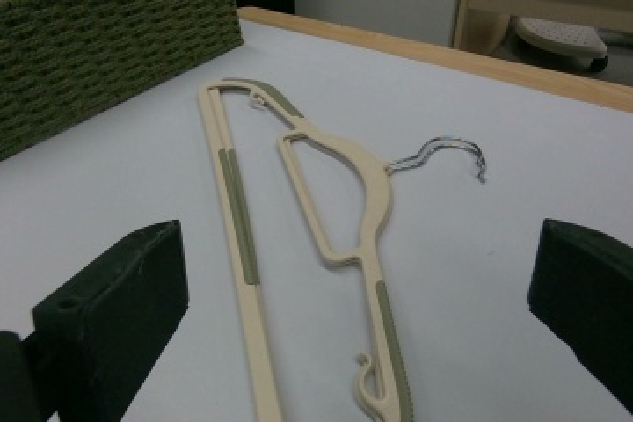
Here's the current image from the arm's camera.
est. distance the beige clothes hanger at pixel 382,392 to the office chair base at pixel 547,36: 186.8 centimetres.
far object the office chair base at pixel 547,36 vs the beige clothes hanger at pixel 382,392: The office chair base.
